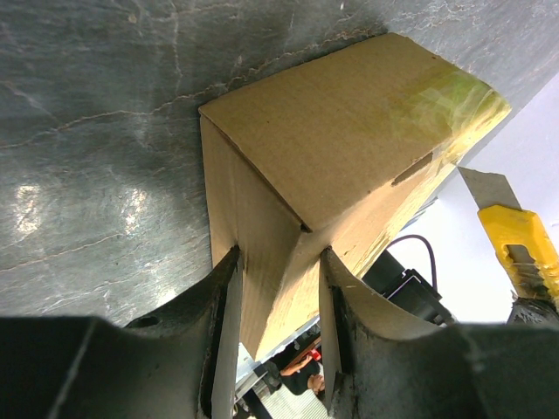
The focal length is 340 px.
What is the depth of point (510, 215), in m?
0.137
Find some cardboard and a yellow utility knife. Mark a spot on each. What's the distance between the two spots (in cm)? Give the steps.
Cardboard: pixel (327, 152), depth ≈ 9.3 cm
Yellow utility knife: pixel (515, 230), depth ≈ 13.7 cm
Offset across the image ≈ 8.5 cm
Depth offset = 13.7 - 9.3 = 4.4 cm
Straight-line distance = √(offset across the image² + depth offset²) = √(8.5² + 4.4²) = 9.6 cm
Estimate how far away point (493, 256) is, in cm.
71.9
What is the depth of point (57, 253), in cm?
10.6
